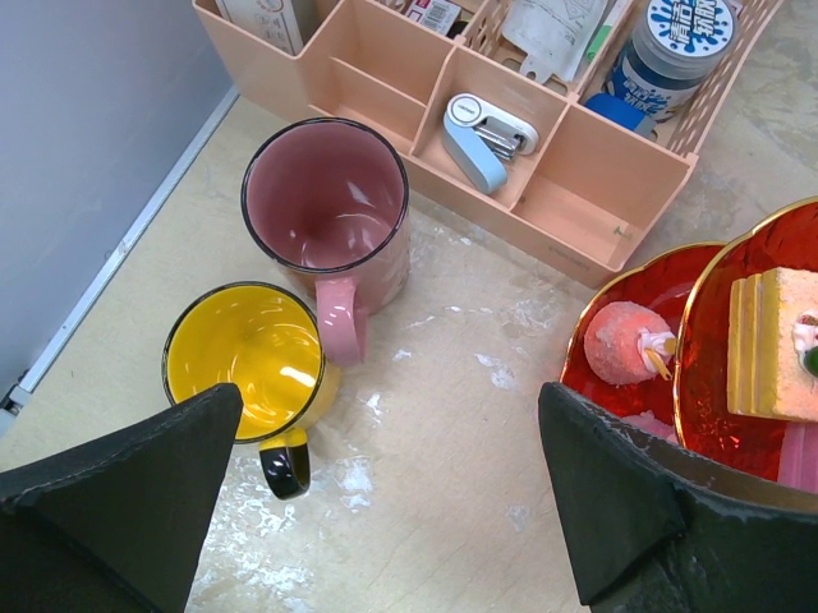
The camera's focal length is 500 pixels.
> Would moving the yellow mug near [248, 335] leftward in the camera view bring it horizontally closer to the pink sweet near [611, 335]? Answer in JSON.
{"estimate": "no"}
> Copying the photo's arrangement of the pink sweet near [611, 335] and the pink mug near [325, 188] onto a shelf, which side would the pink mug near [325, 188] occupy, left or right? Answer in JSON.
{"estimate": "left"}
